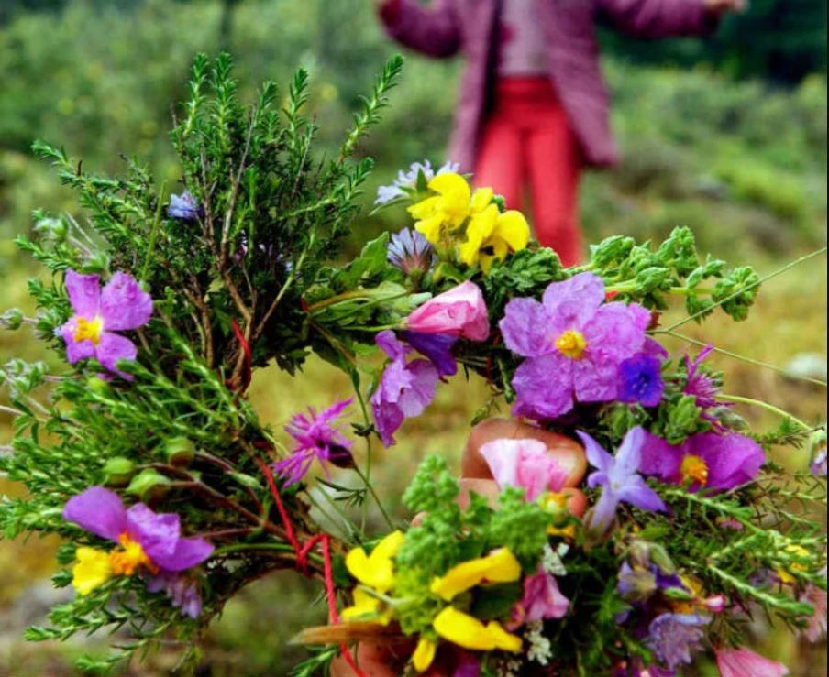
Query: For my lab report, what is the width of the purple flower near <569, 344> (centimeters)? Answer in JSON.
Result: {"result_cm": 4.9}
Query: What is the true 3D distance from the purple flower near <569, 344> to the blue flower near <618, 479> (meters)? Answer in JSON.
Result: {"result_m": 0.053}
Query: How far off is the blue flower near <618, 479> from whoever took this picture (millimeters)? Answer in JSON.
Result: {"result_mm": 501}
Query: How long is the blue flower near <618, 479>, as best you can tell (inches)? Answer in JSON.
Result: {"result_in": 1.3}
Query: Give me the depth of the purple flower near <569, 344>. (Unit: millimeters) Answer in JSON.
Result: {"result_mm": 532}
